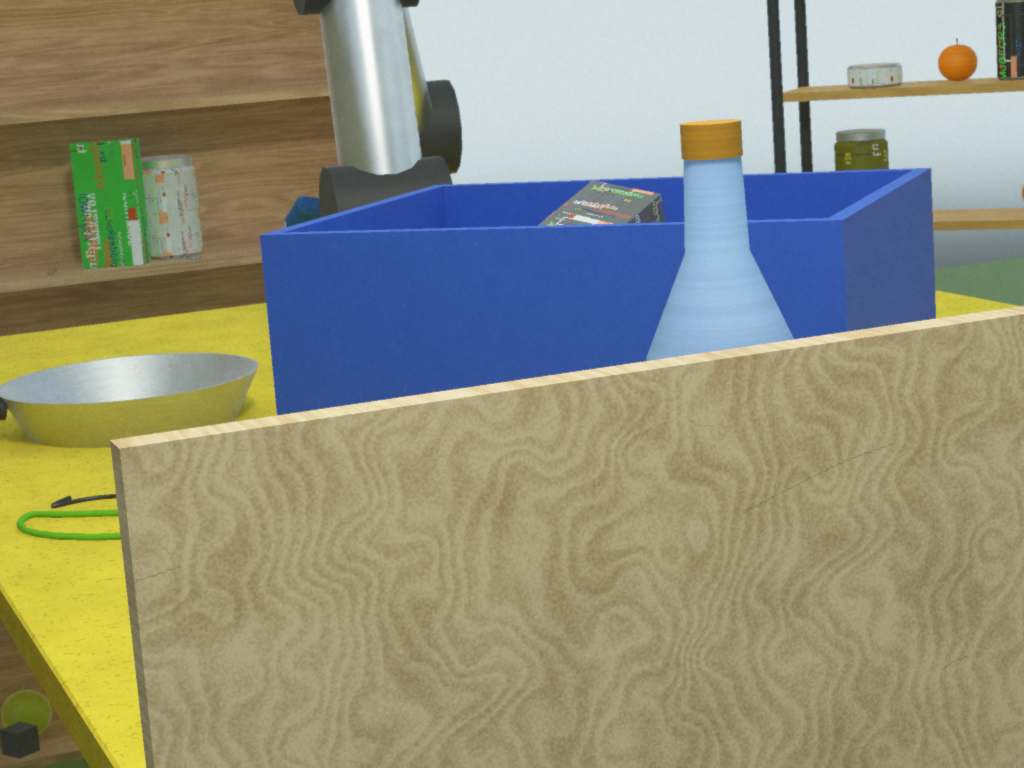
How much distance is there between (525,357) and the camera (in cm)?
134.6

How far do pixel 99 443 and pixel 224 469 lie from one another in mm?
972

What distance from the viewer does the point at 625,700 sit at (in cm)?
96.8

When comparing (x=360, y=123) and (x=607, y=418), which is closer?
(x=607, y=418)

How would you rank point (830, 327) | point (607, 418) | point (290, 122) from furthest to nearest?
point (290, 122) → point (830, 327) → point (607, 418)

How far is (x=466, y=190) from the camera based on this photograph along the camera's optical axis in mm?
1651

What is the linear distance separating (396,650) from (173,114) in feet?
7.320

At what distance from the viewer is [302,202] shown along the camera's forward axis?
2118 mm

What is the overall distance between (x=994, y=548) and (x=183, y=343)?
4.817 ft

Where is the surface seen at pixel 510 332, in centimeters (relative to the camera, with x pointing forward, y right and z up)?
(134.6, -0.1, 3.4)

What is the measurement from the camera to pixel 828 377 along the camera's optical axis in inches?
38.74

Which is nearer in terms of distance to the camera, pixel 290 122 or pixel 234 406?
pixel 234 406

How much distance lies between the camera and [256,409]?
1.944 m

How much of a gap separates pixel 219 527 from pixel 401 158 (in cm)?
92.6

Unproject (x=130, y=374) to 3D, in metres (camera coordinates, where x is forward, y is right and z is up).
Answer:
(2.013, -0.372, 0.009)

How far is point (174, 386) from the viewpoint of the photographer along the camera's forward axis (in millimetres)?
2007

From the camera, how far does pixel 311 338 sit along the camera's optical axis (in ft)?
4.596

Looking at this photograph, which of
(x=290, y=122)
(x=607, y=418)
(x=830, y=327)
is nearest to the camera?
(x=607, y=418)

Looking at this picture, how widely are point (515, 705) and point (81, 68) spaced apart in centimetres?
221.5

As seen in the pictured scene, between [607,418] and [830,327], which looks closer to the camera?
[607,418]

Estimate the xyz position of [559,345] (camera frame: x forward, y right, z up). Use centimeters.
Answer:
(133.5, 3.1, 2.5)

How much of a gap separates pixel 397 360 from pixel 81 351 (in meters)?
1.061

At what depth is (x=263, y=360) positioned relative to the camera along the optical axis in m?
2.210
